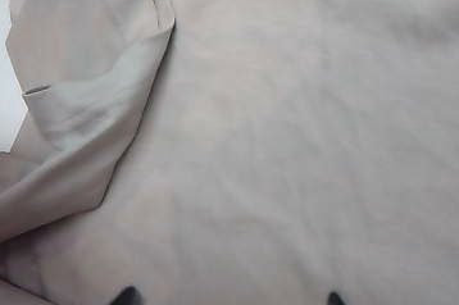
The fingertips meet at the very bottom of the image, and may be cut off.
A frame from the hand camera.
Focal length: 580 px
**How far forward is the sleeve near (90,5), measured from the fingertips along where the gripper points (centimeters)? Digits only.**
21.5

**How far apart are the jaw tips and the T-shirt near (360,57) (centimeters)? Digits only.**
14.2

**Which direction, left or right, aligns the end effector with the sleeve near (90,5)?**
left

